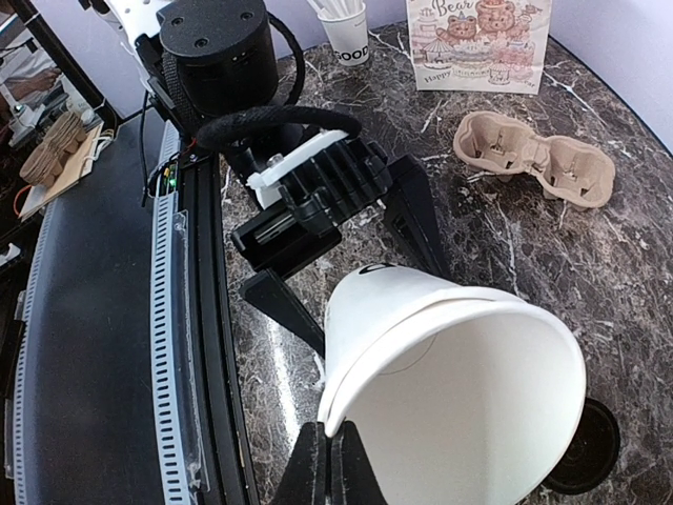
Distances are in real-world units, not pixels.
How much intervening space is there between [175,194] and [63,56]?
47.8 centimetres

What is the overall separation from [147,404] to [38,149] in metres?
0.737

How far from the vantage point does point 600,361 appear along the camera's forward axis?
297 millimetres

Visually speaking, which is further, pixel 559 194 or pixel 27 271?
pixel 27 271

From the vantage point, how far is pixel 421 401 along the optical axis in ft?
0.500

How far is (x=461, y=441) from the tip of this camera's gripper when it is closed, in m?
0.073

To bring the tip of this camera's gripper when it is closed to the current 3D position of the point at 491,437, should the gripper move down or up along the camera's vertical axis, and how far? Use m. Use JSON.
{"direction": "down", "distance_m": 0.023}

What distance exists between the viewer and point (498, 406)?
5.01 inches

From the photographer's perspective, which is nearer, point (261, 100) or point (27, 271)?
point (261, 100)

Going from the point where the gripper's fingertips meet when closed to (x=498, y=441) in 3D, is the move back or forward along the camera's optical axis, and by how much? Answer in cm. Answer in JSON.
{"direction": "forward", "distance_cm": 2.6}

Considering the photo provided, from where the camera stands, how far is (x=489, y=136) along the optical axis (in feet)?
1.464

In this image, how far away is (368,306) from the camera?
0.397 ft

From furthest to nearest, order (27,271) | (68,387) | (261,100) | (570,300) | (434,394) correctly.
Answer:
1. (27,271)
2. (68,387)
3. (570,300)
4. (261,100)
5. (434,394)

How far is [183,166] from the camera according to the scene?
59.5 cm

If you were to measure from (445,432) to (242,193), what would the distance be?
18.22 inches

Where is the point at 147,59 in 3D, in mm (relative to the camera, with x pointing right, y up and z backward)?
(-134, 145, -221)

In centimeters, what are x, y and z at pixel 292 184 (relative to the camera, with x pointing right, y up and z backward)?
(-1.2, 2.4, -12.4)

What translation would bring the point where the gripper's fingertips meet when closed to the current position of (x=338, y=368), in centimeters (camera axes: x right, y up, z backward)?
(0.3, 2.0, -0.1)

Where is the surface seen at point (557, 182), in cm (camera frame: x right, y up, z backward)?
(30.5, 9.3, -40.4)

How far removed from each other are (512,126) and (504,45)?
0.138 metres

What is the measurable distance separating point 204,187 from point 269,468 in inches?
16.73

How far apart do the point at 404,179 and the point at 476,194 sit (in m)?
0.285

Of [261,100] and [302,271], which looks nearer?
[261,100]

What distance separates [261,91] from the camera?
18.1 cm

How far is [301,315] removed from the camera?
0.192 meters

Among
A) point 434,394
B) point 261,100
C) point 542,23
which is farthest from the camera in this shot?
point 542,23

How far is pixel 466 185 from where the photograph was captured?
440 mm
